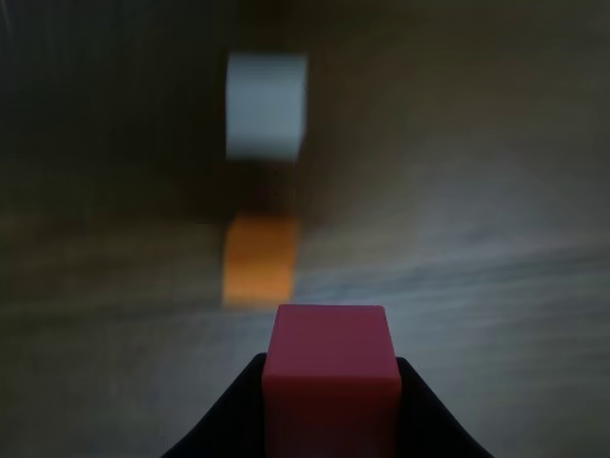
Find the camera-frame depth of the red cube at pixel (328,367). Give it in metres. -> 0.083 metres
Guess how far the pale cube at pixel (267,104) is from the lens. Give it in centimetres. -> 16.4 centimetres
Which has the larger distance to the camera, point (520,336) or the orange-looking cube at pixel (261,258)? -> point (520,336)
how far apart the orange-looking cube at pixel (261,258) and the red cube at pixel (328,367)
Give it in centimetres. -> 7.8 centimetres
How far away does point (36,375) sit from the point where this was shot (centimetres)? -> 19.4 centimetres
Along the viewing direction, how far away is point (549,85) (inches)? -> 6.4 inches
